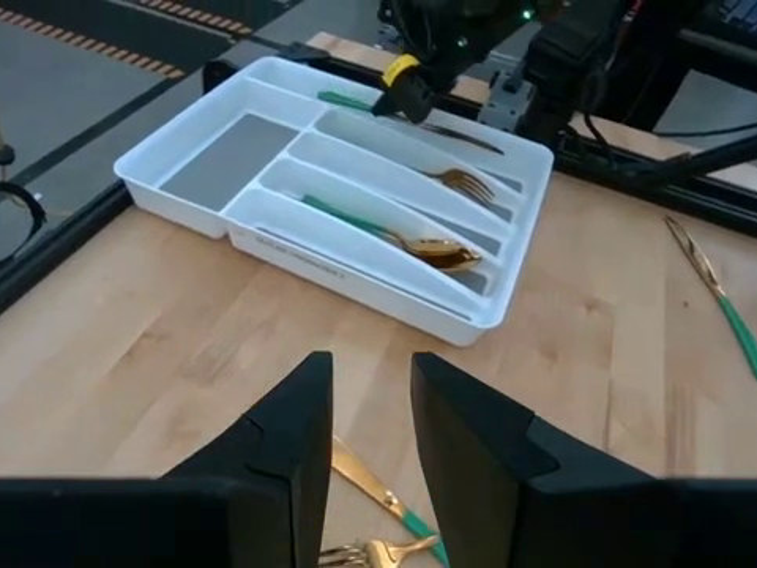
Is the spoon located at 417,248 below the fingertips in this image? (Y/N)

N

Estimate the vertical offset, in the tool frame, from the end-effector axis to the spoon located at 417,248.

down: 0.076 m

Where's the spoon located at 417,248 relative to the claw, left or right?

right

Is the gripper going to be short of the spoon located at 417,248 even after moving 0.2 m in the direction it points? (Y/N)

Y

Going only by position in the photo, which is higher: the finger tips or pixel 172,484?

the finger tips

